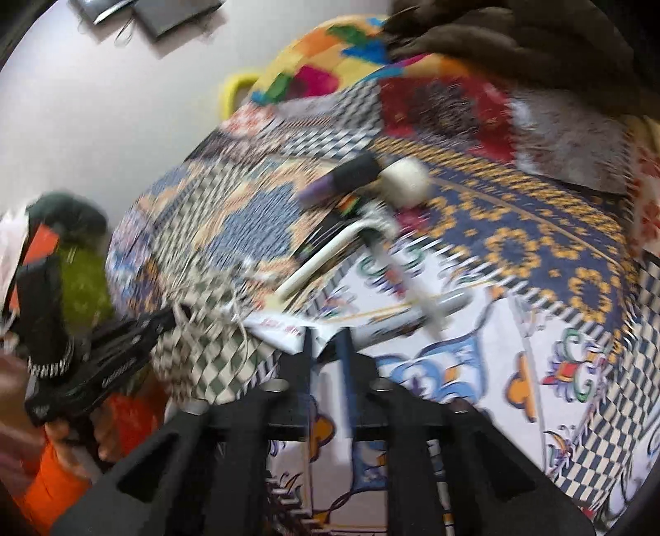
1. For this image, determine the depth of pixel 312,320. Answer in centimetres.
17.8 centimetres
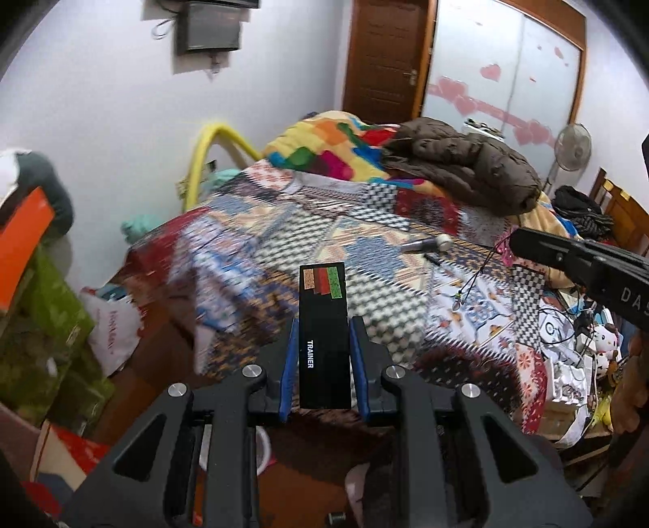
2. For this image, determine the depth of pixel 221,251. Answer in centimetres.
43.2 centimetres
